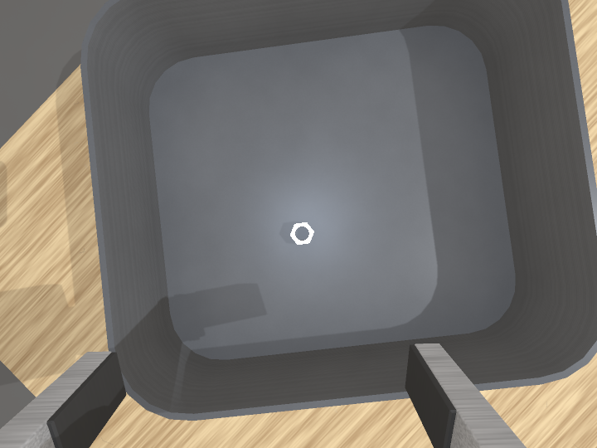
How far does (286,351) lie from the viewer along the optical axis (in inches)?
6.35

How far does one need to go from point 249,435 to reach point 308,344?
0.070 meters

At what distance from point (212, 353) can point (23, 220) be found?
15.4 cm

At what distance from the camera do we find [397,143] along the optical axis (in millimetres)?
163

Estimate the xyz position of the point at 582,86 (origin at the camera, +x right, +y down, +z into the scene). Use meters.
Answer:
(0.181, -0.088, 0.164)

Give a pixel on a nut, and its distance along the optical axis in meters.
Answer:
(296, 239), 0.156 meters

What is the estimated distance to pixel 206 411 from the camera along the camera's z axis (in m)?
0.115

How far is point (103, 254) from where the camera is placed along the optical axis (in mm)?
117

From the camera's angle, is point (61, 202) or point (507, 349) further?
point (61, 202)

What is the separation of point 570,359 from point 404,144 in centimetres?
13.2

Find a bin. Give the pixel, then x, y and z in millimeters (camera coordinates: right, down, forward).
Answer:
(384, 179), at (54, -28, 162)

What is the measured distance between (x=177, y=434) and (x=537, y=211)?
0.253m

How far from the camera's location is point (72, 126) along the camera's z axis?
0.563 ft

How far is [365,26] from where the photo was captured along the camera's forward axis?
0.521ft

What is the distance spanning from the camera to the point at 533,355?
125 mm

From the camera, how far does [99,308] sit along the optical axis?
0.168 metres

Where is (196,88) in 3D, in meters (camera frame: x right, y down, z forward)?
(-0.066, -0.088, 0.167)
